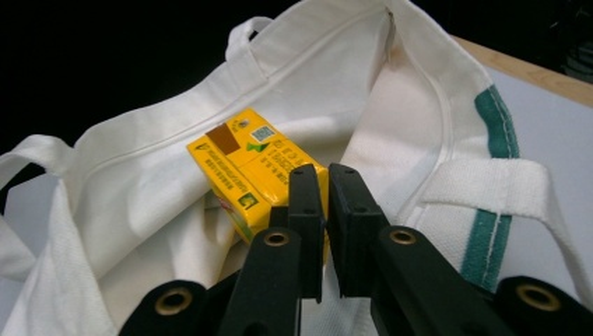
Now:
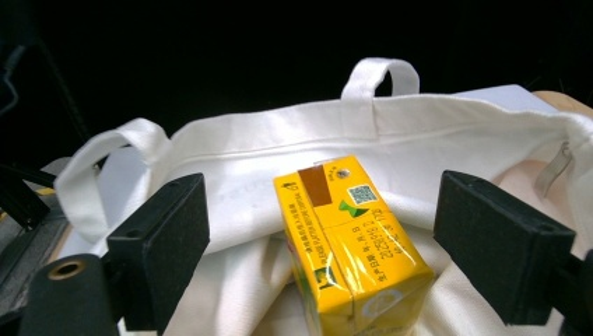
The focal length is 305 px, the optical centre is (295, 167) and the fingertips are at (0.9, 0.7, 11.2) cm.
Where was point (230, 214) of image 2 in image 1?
[154, 195]
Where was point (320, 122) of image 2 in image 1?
[219, 92]
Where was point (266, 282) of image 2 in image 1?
[213, 243]
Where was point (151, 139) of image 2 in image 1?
[52, 151]
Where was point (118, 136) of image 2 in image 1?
[14, 157]
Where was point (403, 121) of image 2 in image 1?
[280, 49]
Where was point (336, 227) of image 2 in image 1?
[248, 163]
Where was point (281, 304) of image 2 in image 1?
[234, 261]
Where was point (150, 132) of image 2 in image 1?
[48, 145]
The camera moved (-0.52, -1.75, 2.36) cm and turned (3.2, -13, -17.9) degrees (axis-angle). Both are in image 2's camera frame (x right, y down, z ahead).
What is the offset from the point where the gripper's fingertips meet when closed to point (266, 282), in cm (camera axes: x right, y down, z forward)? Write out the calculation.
Match in image 1: (213, 243)
Lens distortion: small
Without the rotation = (213, 243) rotated by (-3.2, 13, 17.9) degrees = (261, 240)
Disparity in y = 240 - 282 = -42 px
Pixels from centre = 240 - 167 = 73 px
Depth = (focal length × move down - pixels from centre × move ahead) / disparity = (305 × (-1.75) - 73 × 2.36) / (-42) = (-533.75 - 172.28) / (-42) = -706.03 / (-42) = 16.8 cm
Right of the camera = (x - centre x) × depth / focal length = (266 - 295) × 16.8 / 305 = -1.6 cm
Down from the camera = (y - centre y) × depth / focal length = (282 - 167) × 16.8 / 305 = 6.3 cm
Offset = (right, down, depth) - fingertips = (-1.6, 6.3, 16.8) - (0.9, 0.7, 11.2) = (-2.5, 5.6, 5.6) cm
Would closing now pinch that exact spot? no
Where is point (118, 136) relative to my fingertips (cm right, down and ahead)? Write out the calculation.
Match in image 1: (14, 157)
Lens distortion: small
Without the rotation = (14, 157) rotated by (-3.2, 13, 17.9) degrees = (133, 111)
Disparity in y = 111 - 136 = -25 px
Pixels from centre = 111 - 167 = -56 px
Depth = (focal length × move down - pixels from centre × move ahead) / disparity = (305 × (-1.75) - (-56) × 2.36) / (-25) = (-533.75 - (-132.16)) / (-25) = -401.59 / (-25) = 16.1 cm
Right of the camera ≈ -9.5 cm
Down from the camera ≈ -1.7 cm
Offset = (right, down, depth) - fingertips = (-9.5, -1.7, 16.1) - (0.9, 0.7, 11.2) = (-10.4, -2.4, 4.9) cm
Would closing now pinch that exact spot? no
